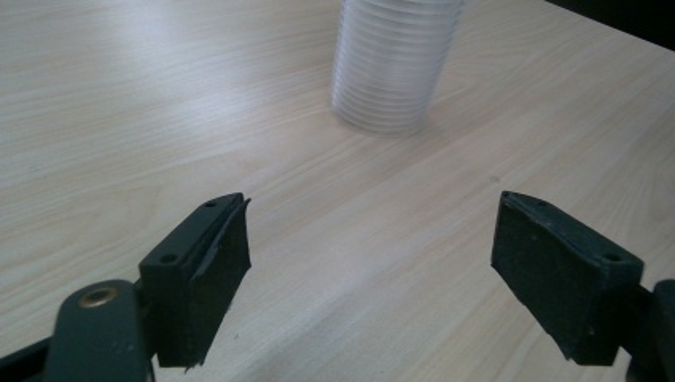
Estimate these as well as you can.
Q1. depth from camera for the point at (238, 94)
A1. Roughly 25cm.

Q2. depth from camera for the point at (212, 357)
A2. Roughly 13cm.

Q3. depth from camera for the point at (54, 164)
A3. Roughly 19cm.

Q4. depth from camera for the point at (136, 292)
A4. Roughly 6cm.

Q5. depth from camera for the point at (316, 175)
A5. Roughly 20cm.

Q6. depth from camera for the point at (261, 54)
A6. Roughly 29cm.

